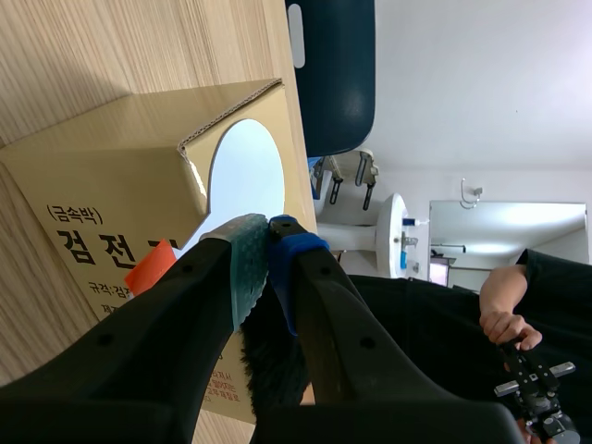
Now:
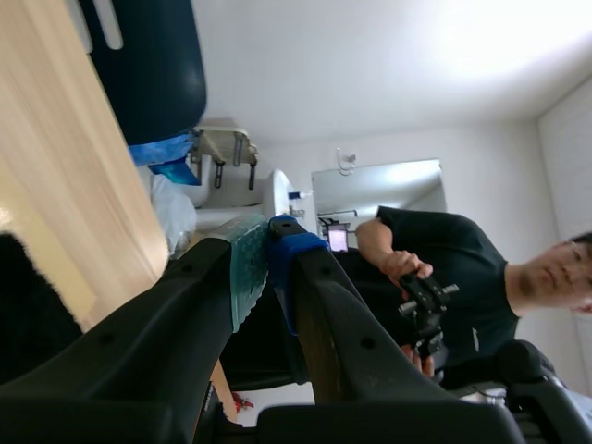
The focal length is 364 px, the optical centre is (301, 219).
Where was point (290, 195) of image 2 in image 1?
[404, 221]
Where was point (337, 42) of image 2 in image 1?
[489, 69]
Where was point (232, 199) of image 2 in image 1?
[344, 217]
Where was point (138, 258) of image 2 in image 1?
hidden
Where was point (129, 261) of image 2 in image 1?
hidden
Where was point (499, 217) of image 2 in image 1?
out of view
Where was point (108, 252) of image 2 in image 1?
hidden
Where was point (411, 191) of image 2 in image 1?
[536, 234]
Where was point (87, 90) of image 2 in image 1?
[290, 103]
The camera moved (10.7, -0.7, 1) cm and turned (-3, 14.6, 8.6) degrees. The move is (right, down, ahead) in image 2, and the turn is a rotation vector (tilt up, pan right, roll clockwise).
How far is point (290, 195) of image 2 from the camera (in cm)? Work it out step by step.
Match in image 1: (404, 221)
Lens distortion: small
With the camera's turn undone = (404, 221) rotated by (3, -14.6, -8.6) degrees = (307, 194)
Parallax in x = 307 - 290 = 17 px
Pixels from centre = 307 - 301 = 6 px
Depth = (focal length * move right - pixels from centre * move ahead) / parallax = (364 * 10.7 - 6 * 1) / 17 = (3894.8 - 6) / 17 = 3888.8 / 17 = 228.8 cm
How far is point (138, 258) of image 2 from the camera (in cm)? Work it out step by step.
Match in image 1: hidden, so can't triangulate
Depth by eye: about 53.8 cm
